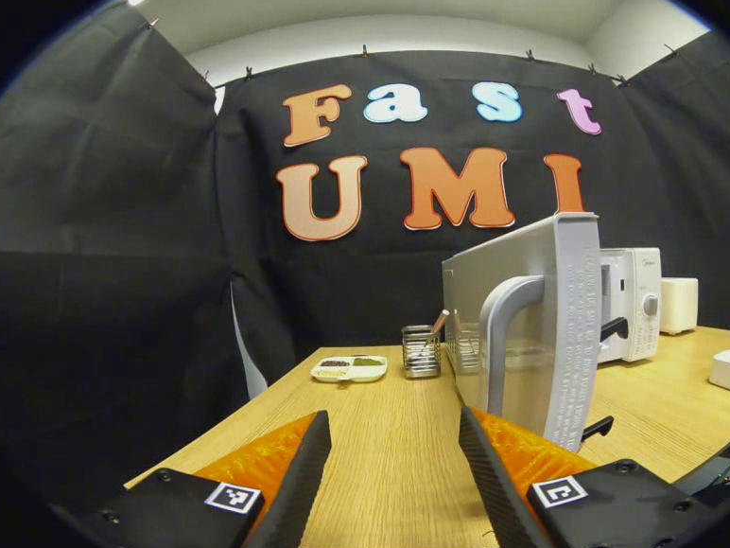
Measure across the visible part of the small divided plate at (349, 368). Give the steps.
Real span ≈ 16.4 cm
Edge pixels: (311, 369), (387, 369)
Span in the image = 387 − 311 = 76 px
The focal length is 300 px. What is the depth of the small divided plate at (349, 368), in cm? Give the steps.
Distance = focal length × real span / span in the image = 300 × 16.4 / 76 = 64.7 cm
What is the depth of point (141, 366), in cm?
53.4
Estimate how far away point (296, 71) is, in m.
1.001
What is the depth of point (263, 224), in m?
1.015
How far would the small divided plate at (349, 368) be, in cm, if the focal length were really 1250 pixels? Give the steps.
Distance = focal length × real span / span in the image = 1250 × 16.4 / 76 = 269.7 cm
